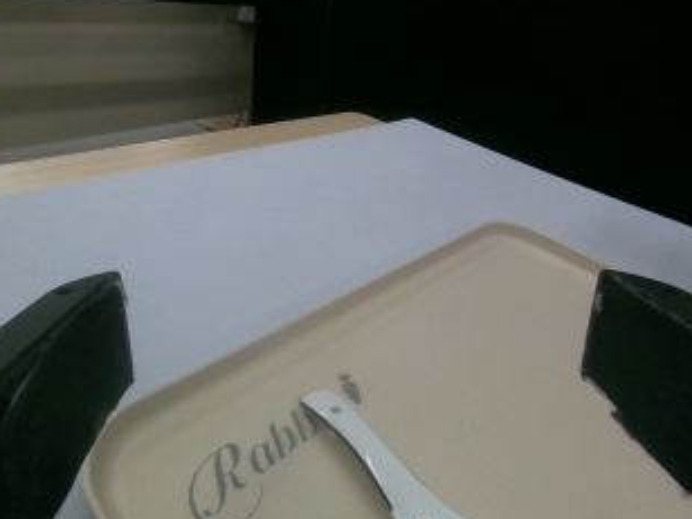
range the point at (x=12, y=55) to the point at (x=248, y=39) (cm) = 73.6
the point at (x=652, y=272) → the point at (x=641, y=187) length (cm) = 67.7
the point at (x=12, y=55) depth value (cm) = 115.3
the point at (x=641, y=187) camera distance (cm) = 100.3
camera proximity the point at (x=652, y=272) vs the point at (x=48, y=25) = point at (x=652, y=272)
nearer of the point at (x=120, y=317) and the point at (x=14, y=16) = point at (x=120, y=317)
